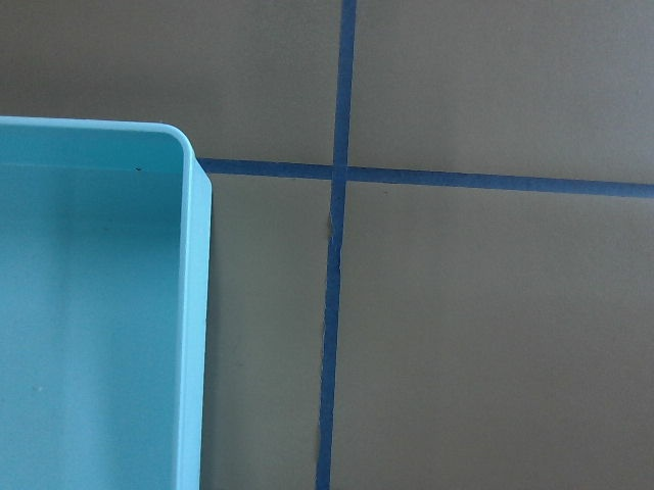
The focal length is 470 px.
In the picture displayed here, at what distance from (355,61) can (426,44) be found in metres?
0.053

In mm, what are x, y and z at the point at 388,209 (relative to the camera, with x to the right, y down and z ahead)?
(44, -24, 339)

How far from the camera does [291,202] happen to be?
1.101ft

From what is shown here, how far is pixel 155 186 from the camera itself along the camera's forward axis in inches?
12.88

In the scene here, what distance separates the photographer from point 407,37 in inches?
13.31

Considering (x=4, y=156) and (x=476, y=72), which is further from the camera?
(x=476, y=72)

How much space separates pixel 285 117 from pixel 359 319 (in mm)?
153

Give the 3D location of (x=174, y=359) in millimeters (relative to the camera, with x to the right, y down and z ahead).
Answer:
(-107, 81, 328)

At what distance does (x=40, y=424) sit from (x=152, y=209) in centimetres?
16.6

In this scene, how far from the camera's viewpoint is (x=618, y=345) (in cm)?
35.0

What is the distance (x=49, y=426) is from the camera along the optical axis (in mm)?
324

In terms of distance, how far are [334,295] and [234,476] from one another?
14.7 centimetres

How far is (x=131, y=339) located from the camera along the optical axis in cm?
32.6

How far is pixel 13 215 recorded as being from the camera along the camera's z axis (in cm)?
32.2

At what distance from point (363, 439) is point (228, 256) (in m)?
0.163

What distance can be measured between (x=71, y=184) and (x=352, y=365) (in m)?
0.233

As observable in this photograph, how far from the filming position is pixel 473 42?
34.1 centimetres

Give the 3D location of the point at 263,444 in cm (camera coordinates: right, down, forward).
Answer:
(-4.6, 14.4, 33.7)

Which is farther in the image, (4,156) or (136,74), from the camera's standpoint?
(136,74)

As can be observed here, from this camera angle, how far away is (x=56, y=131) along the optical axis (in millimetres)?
238
